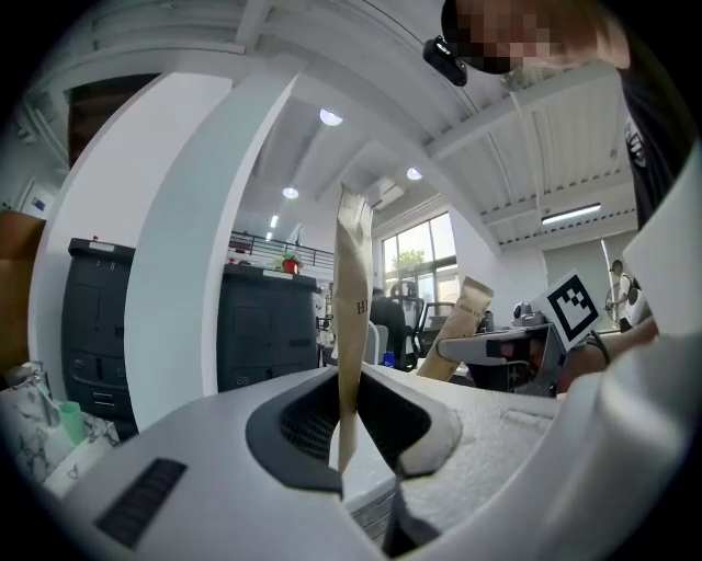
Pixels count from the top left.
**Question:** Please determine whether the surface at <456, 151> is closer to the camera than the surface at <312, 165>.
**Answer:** yes

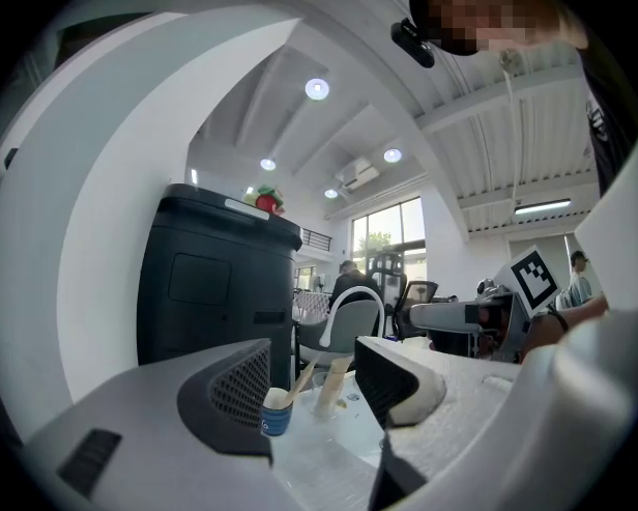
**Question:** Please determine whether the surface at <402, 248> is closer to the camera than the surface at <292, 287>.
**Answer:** no

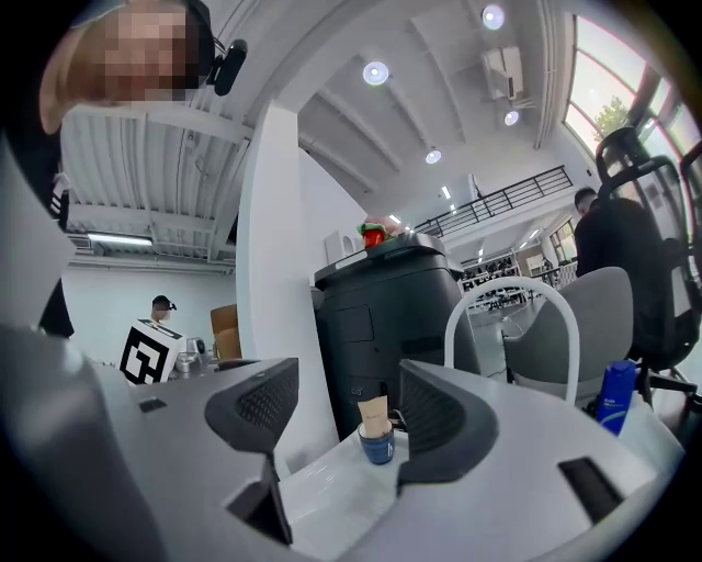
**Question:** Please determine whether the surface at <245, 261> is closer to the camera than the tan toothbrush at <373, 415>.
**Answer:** no

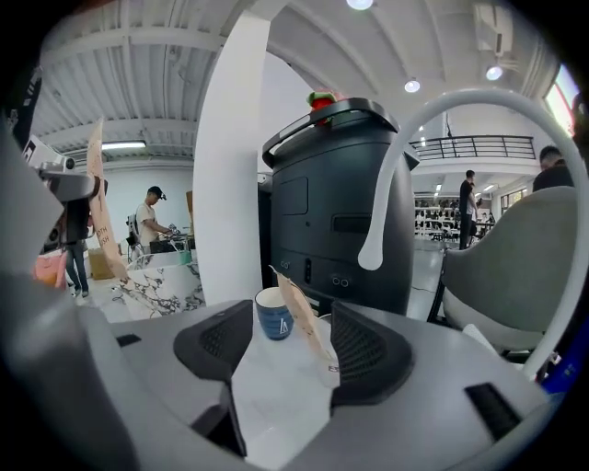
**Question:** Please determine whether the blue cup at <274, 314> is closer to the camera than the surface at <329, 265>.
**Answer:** yes

